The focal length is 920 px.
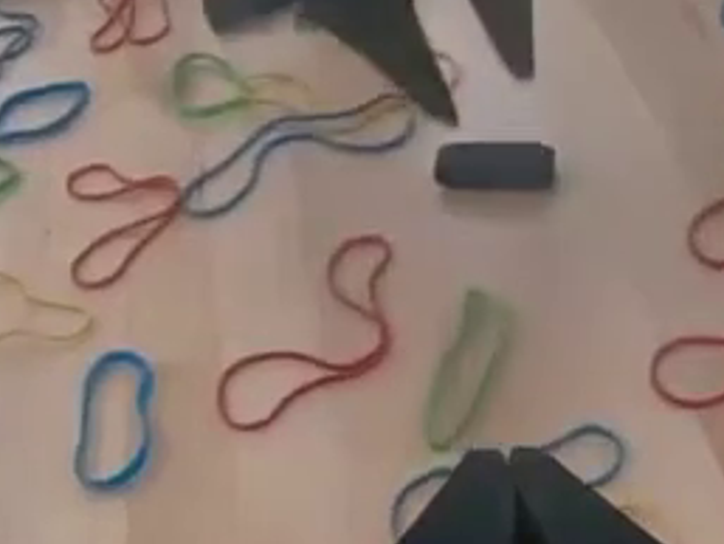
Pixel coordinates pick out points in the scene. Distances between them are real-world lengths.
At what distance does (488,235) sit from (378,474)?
13.6 cm

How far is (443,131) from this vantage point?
50.0 cm

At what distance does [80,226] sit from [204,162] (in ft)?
0.251

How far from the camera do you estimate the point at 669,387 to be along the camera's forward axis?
1.195 ft

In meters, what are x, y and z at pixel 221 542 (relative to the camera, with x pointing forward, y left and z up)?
(0.360, 0.056, -0.108)

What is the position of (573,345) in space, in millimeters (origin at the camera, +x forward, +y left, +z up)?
(389, -91, -32)

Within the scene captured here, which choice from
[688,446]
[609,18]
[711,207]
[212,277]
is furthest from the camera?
[609,18]

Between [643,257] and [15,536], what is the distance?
300 millimetres

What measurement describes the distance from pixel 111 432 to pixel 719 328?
0.883 ft

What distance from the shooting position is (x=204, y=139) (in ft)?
1.770

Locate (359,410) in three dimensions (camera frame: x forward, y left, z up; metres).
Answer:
(0.389, 0.001, -0.059)

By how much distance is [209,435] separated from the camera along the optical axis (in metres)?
0.397

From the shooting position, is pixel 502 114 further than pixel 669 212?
Yes

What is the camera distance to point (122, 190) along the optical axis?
1.715ft

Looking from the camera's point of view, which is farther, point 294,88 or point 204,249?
point 294,88

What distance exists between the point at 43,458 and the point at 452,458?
0.605 ft

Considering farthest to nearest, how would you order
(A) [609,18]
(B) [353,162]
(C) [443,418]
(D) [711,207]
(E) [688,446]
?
(A) [609,18] → (B) [353,162] → (D) [711,207] → (C) [443,418] → (E) [688,446]

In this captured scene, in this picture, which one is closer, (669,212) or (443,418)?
(443,418)

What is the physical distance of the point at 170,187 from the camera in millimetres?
517

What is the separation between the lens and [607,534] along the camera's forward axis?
0.079m

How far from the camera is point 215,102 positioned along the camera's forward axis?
0.561m

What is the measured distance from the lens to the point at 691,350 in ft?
1.226

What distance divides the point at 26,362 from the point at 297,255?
14.2cm
